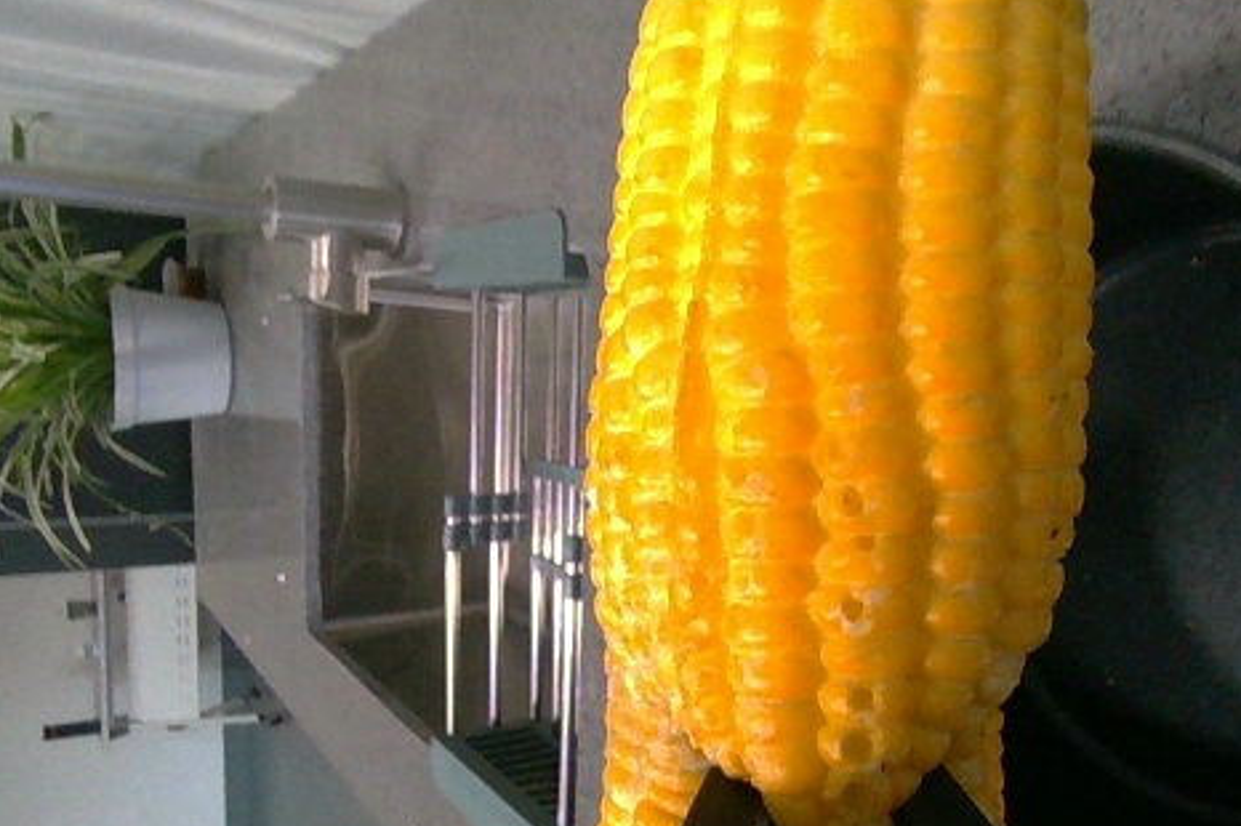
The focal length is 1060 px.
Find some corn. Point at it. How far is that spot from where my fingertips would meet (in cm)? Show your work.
Where the fingertips would meet: pixel (785, 747), depth ≈ 10.0 cm
Corn: pixel (840, 395), depth ≈ 8.3 cm
Forward = object depth - fingertip depth = 8.3 - 10.0 = -1.7 cm
Right of the fingertips ≈ 0.3 cm
Down from the fingertips ≈ -3.1 cm
Total distance = sqrt(forward^2 + right^2 + down^2) = sqrt((-1.7)^2 + 0.3^2 + (-3.1)^2) = 3.5 cm
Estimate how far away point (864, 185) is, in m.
0.085
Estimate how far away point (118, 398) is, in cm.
118.6
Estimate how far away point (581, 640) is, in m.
0.569
